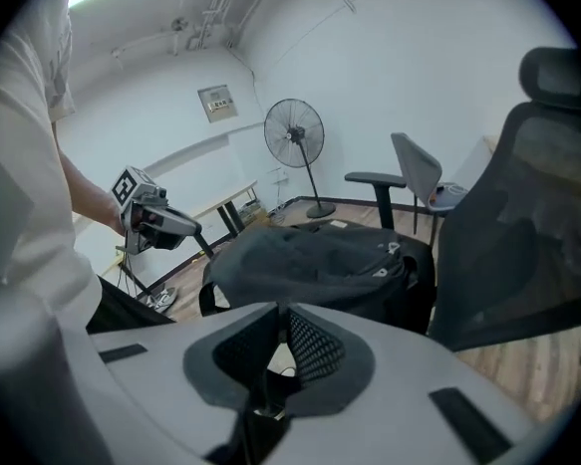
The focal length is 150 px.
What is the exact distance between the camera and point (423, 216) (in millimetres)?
1205

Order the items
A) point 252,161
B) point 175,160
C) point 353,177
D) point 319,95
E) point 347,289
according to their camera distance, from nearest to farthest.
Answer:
point 347,289
point 353,177
point 319,95
point 175,160
point 252,161

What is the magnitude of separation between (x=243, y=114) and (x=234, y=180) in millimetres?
1058

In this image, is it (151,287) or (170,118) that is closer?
(170,118)

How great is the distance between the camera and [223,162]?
1978 millimetres

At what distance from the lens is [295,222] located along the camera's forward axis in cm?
206.3

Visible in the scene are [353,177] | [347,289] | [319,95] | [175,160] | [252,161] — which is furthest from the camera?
[252,161]

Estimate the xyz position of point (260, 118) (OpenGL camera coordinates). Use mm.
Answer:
(-466, 1811, -2026)

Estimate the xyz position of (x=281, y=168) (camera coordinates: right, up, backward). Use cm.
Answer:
(-15.1, 110.6, -248.0)

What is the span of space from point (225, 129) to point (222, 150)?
310 millimetres

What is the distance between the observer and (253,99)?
185.9cm

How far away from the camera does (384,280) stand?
0.195 meters

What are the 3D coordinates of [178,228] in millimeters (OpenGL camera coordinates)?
(-196, 6, -228)

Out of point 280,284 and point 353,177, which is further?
point 353,177

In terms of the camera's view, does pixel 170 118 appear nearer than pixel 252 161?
Yes

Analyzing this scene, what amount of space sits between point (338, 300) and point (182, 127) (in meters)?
2.441

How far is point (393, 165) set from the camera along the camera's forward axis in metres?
1.250

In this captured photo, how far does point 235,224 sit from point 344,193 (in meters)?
1.448

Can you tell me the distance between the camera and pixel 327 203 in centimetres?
213.3

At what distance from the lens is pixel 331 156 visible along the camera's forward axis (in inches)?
67.86

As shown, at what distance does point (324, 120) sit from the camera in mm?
1482

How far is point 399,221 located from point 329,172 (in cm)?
106.5

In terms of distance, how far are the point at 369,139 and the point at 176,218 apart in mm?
1703
